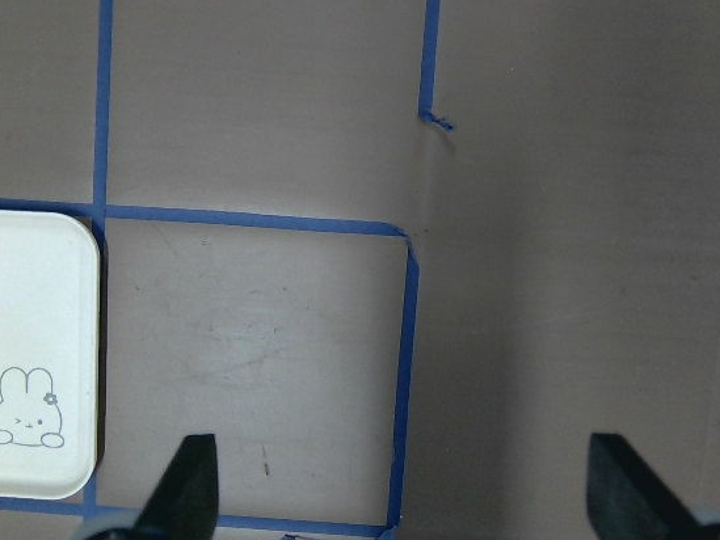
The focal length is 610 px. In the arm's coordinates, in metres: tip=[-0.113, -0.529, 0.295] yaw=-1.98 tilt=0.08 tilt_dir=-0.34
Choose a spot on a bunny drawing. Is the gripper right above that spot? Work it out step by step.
Bunny drawing: at (26, 416)
Where the gripper would land: (383, 290)
Error right in the picture ~ -0.282 m
Error up in the picture ~ -0.094 m
Picture right, in the arm's axes = (cos(yaw), sin(yaw)) = (cos(-1.98), sin(-1.98)) = (-0.398, -0.917)
Picture up, in the arm's axes = (-sin(yaw), cos(yaw)) = (0.917, -0.398)
Move = error right * picture right + error up * picture up = -0.282 * (-0.398, -0.917) + (-0.094) * (0.917, -0.398) = (0.026, 0.296) m
Goal = tip + move = (-0.113, -0.529) + (0.026, 0.296) = (-0.087, -0.233) m
Length of the move = sqrt(0.026**2 + 0.296**2) = 0.297 m
Lined up (within 0.02 m)? 0.297 >= 0.02, so no
